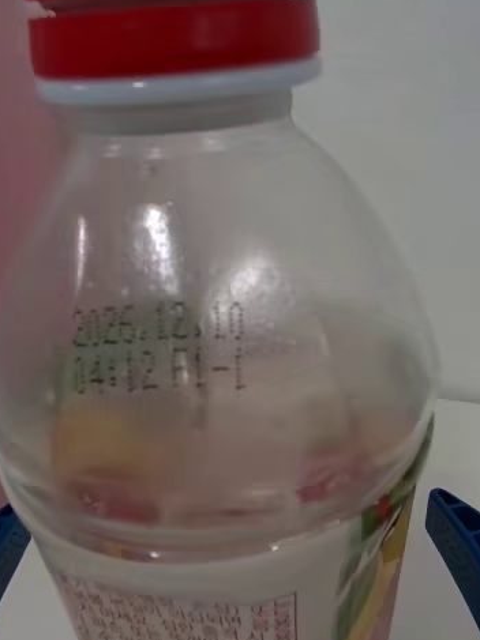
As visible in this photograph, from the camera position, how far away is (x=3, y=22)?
0.631 feet

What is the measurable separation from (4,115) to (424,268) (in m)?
0.197

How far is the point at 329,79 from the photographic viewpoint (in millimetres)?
243

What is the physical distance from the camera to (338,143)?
0.834 ft

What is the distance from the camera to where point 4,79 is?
196mm

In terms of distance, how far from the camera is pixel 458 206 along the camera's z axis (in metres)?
0.251

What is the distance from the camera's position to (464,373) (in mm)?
288

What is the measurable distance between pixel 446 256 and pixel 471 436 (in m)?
0.090

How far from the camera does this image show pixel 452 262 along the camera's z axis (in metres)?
0.264

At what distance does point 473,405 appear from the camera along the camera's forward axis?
0.289 m

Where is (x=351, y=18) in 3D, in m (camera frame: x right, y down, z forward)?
(0.046, -0.124, 0.229)

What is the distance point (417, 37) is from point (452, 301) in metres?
0.120

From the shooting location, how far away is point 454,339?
28.2 centimetres

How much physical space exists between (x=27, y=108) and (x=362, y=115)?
0.141 meters

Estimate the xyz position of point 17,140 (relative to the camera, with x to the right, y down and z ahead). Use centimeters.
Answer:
(-8.5, -6.8, 20.5)

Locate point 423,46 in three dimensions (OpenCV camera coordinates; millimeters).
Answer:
(74, -111, 227)
